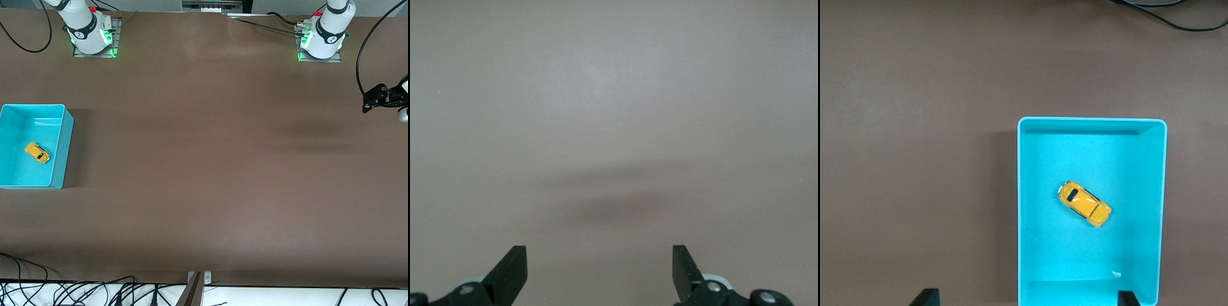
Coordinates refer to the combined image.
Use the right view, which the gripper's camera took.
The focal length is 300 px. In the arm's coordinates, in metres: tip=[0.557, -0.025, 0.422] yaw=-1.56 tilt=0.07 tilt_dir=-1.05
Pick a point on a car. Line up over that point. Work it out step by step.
Car: at (1084, 204)
Spot straight below the gripper: (1029, 200)
Error right in the picture ≈ 0.097 m
Error up in the picture ≈ -0.004 m
Picture right, in the arm's axes = (cos(yaw), sin(yaw)) = (cos(-1.56), sin(-1.56)) = (0.011, -1.000)
Picture up, in the arm's axes = (-sin(yaw), cos(yaw)) = (1.000, 0.011)
Move = error right × picture right + error up × picture up = 0.097 × (0.011, -1.000) + (-0.004) × (1.000, 0.011) = (-0.003, -0.097) m
Target = tip + move = (0.557, -0.025) + (-0.003, -0.097) = (0.554, -0.122) m
Distance to move = √((-0.003)² + (-0.097)²) = 0.097 m
Lined up already (within 0.02 m)? 0.097 ≥ 0.02, so no
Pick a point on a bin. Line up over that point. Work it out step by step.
Bin: at (1091, 120)
Spot straight below the gripper: (1029, 200)
Error right in the picture ≈ 0.101 m
Error up in the picture ≈ 0.138 m
Picture right, in the arm's axes = (cos(yaw), sin(yaw)) = (cos(-1.56), sin(-1.56)) = (0.011, -1.000)
Picture up, in the arm's axes = (-sin(yaw), cos(yaw)) = (1.000, 0.011)
Move = error right × picture right + error up × picture up = 0.101 × (0.011, -1.000) + 0.138 × (1.000, 0.011) = (0.139, -0.099) m
Target = tip + move = (0.557, -0.025) + (0.139, -0.099) = (0.696, -0.124) m
Distance to move = √(0.139² + (-0.099)²) = 0.171 m
Lined up already (within 0.02 m)? 0.171 ≥ 0.02, so no
